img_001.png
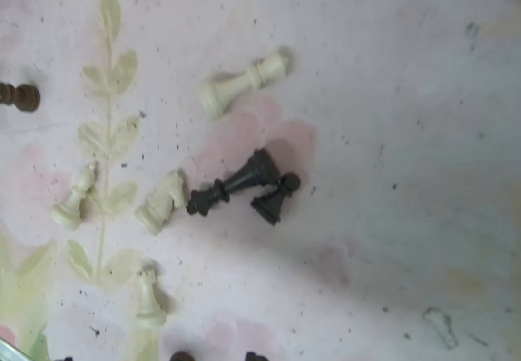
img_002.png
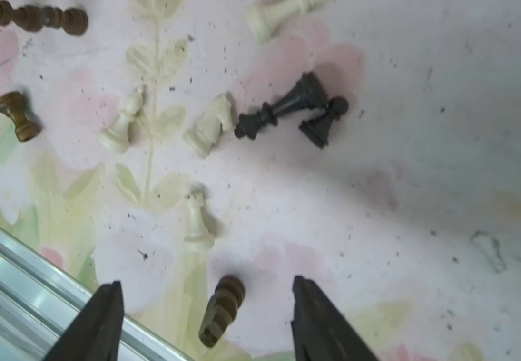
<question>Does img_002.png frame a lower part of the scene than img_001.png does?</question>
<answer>yes</answer>
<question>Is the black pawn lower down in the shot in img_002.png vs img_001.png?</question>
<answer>no</answer>
